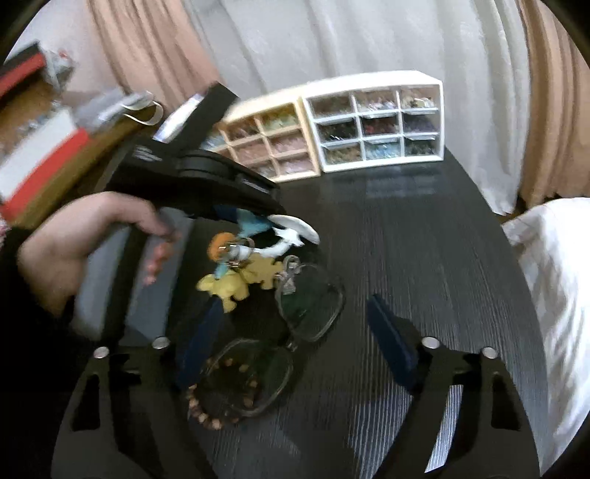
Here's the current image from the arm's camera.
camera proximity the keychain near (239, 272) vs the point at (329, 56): the keychain near (239, 272)
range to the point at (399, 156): 27.9 cm
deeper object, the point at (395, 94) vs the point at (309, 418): the point at (395, 94)
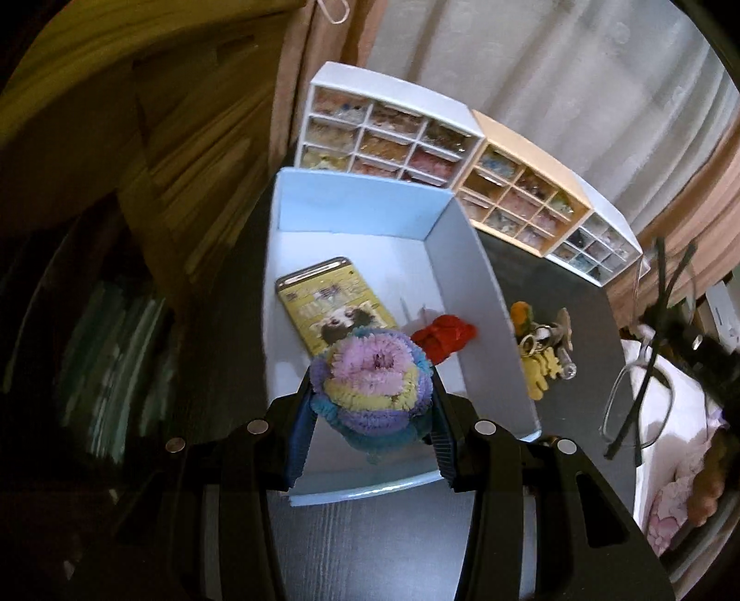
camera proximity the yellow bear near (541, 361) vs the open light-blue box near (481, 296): the open light-blue box
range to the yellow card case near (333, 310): 21.4 cm
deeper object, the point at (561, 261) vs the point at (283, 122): the point at (283, 122)
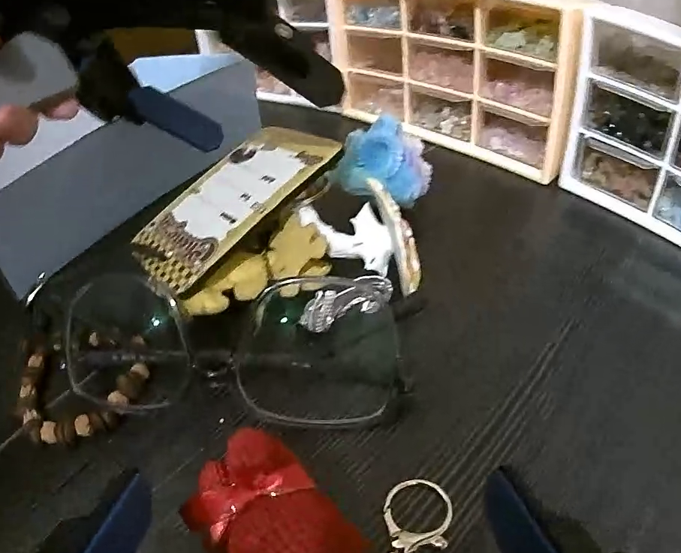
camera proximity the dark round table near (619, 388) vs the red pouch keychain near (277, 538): the red pouch keychain
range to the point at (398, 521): 12.6 cm
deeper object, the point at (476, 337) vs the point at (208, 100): the point at (208, 100)
